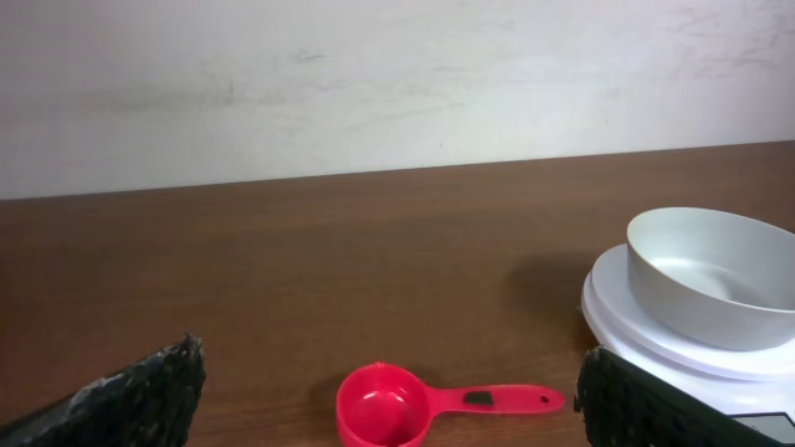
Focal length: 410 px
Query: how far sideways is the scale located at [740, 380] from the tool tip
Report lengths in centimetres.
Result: right by 21.7cm
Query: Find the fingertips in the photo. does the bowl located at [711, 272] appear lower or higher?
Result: higher
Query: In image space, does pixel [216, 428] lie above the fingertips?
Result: no
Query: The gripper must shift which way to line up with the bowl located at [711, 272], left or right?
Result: right
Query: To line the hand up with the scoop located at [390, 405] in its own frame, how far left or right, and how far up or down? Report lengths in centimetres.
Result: left by 0.4cm and down by 14.9cm
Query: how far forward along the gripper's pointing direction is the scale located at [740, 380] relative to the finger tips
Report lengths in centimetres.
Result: roughly 11.3cm
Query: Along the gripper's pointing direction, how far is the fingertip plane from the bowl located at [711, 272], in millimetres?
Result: roughly 196mm
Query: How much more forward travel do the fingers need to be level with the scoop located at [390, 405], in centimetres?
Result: roughly 11.3cm
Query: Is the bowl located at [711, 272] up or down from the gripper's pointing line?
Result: down
